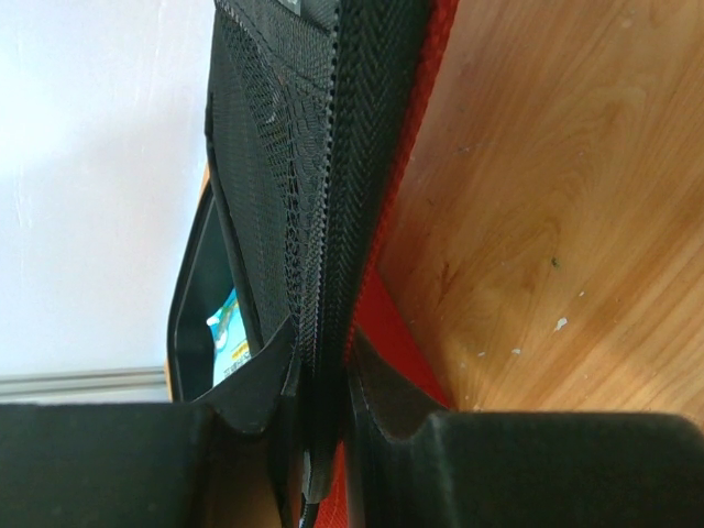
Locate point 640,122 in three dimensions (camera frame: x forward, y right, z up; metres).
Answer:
(0.179, 0.106, 0.052)

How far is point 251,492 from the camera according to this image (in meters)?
0.05

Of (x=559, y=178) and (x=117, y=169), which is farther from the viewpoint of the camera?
(x=117, y=169)

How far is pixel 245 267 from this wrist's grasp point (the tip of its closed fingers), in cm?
10.5

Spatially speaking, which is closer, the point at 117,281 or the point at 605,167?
the point at 605,167

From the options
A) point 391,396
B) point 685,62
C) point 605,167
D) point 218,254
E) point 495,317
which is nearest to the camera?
point 391,396

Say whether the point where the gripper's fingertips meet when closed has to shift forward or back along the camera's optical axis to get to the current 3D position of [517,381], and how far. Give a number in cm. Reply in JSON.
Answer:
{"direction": "forward", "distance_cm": 7.0}

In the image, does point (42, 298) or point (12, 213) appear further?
point (42, 298)

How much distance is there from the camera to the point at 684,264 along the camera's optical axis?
0.17m

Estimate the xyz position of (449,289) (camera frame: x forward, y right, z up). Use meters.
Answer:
(0.259, 0.052, -0.014)

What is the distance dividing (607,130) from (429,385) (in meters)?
0.15

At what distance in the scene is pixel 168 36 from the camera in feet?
1.97

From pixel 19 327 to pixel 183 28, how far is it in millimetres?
547

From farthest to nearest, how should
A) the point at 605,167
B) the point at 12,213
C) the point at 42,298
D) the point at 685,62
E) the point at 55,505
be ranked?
the point at 42,298, the point at 12,213, the point at 605,167, the point at 685,62, the point at 55,505

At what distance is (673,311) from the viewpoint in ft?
0.55

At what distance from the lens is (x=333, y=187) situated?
8.1cm

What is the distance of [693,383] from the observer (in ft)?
0.53

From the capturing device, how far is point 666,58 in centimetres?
17.3

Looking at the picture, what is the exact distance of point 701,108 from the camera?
0.16m

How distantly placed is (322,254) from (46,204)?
0.72m

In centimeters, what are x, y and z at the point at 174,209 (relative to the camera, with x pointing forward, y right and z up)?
(74.1, -28.4, 8.7)

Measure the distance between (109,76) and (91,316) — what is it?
0.41 meters

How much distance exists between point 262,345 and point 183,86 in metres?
0.54

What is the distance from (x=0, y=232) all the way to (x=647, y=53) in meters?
0.78

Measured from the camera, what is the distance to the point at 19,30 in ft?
1.74

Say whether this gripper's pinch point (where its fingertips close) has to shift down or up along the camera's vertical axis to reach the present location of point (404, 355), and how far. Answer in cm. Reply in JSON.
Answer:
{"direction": "down", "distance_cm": 3.2}

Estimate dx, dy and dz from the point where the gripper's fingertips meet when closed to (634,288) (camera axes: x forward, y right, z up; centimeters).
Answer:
(3.0, 11.2, 1.1)
